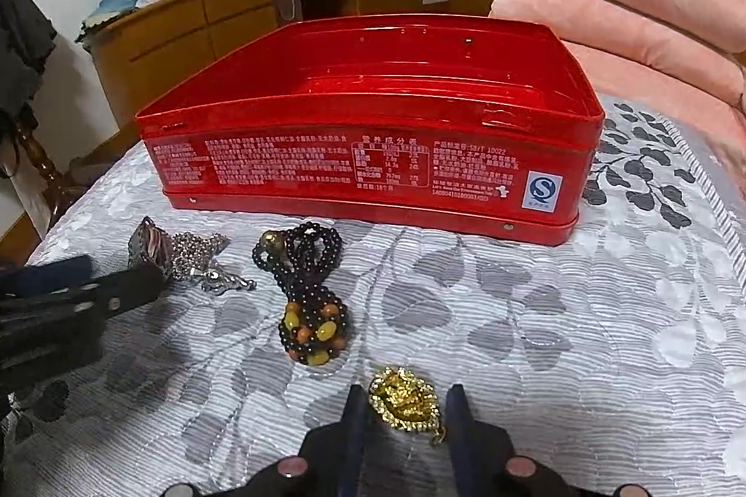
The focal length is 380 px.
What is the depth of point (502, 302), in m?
0.153
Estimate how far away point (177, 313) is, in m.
0.155
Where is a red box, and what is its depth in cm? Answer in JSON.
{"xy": [427, 120], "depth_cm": 13.6}
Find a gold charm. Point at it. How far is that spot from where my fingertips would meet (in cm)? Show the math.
Where the fingertips would meet: pixel (410, 409), depth ≈ 12.9 cm
Gold charm: pixel (406, 403), depth ≈ 12.3 cm
Ahead = object depth − fingertip depth = 12.3 − 12.9 = -0.6 cm
Right of the fingertips ≈ -0.1 cm
Down from the fingertips ≈ -0.4 cm
Distance = √(ahead² + right² + down²) = √((-0.6)² + (-0.1)² + (-0.4)²) = 0.7 cm
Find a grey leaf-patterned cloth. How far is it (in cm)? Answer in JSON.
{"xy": [642, 350], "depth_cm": 13.4}
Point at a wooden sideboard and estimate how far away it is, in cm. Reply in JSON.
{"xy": [153, 48], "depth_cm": 93.6}
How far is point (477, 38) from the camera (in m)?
0.274
